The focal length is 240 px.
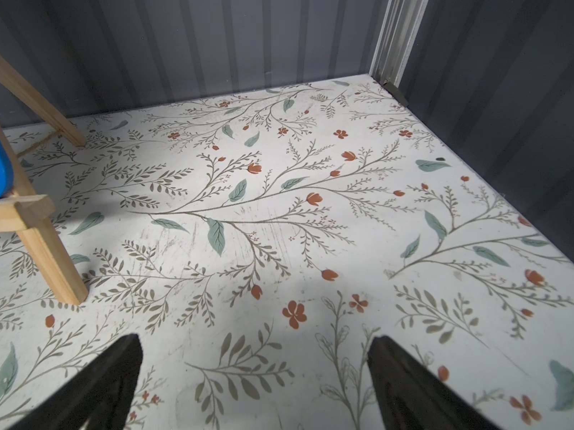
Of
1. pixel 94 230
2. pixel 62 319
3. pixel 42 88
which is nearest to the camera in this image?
pixel 62 319

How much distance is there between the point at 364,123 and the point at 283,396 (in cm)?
30.4

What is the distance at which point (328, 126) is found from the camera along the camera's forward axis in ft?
1.075

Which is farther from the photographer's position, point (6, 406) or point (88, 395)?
point (6, 406)

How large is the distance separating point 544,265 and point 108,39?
51.5 cm

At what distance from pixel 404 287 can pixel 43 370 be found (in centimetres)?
25.6

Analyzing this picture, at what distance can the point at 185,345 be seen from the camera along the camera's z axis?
0.518 ft

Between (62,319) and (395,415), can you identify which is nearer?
(395,415)

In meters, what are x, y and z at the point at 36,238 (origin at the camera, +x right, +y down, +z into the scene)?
(-0.160, 0.014, 0.136)

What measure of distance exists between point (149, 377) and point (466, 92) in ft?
1.333

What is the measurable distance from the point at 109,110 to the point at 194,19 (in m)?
0.193

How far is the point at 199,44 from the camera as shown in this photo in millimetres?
332

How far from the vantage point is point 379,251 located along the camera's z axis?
213 mm

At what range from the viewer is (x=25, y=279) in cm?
17.6

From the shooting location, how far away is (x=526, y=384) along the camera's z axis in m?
0.161

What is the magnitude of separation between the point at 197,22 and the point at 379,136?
28.1 centimetres

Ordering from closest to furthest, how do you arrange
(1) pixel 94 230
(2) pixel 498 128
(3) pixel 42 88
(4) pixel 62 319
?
(4) pixel 62 319 → (1) pixel 94 230 → (2) pixel 498 128 → (3) pixel 42 88

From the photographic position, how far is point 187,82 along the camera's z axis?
1.188 feet

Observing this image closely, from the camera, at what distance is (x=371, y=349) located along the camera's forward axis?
0.318ft

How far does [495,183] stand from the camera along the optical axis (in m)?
0.290

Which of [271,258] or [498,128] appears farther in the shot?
[498,128]

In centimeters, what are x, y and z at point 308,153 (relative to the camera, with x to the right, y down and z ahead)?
(2.4, -6.8, 29.0)

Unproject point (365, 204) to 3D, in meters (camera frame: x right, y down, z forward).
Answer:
(0.073, -0.010, 0.244)
